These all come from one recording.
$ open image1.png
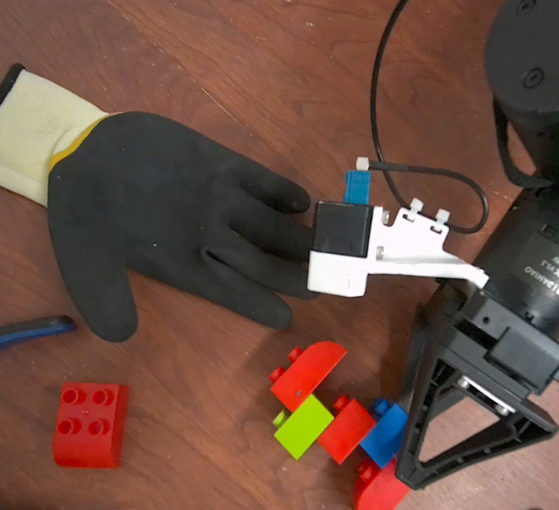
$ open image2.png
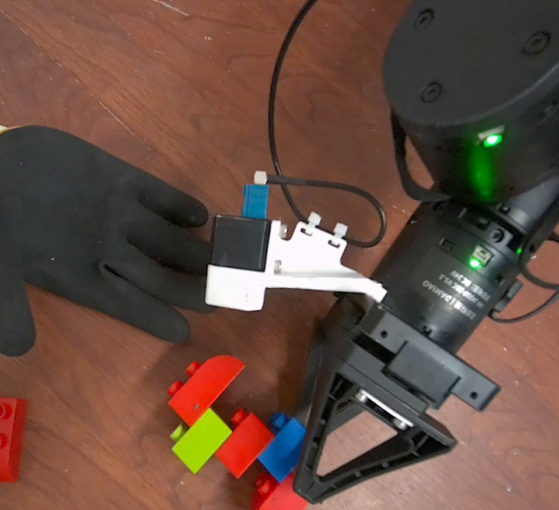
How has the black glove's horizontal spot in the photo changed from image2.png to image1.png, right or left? Right.
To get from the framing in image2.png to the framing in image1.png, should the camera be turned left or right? Left.
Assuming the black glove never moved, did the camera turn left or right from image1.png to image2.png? Right.
